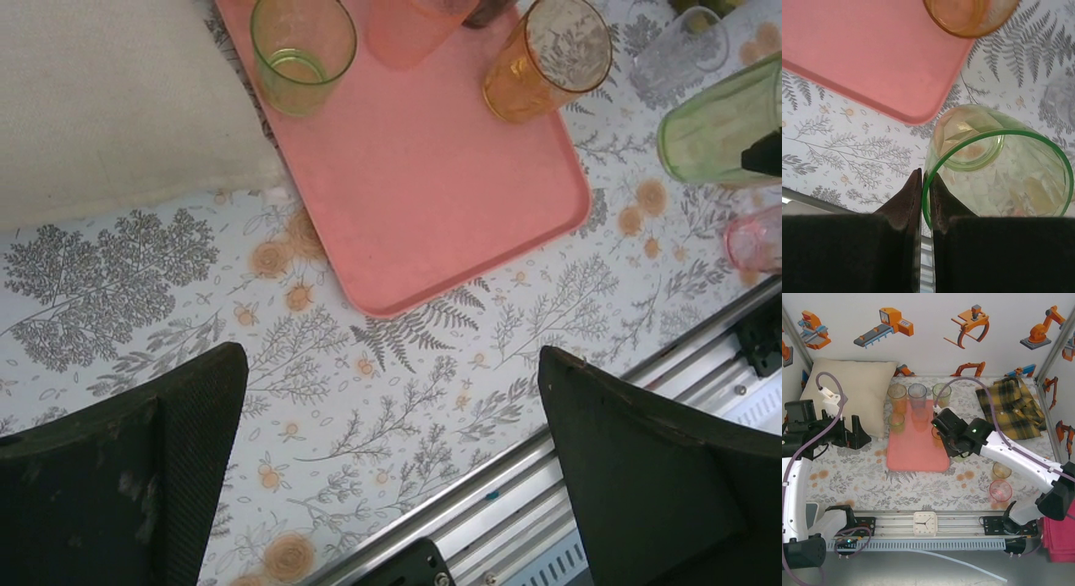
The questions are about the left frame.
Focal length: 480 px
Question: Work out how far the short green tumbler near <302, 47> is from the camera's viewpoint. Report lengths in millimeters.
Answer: 395

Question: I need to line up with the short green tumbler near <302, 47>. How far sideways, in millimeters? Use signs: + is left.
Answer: 75

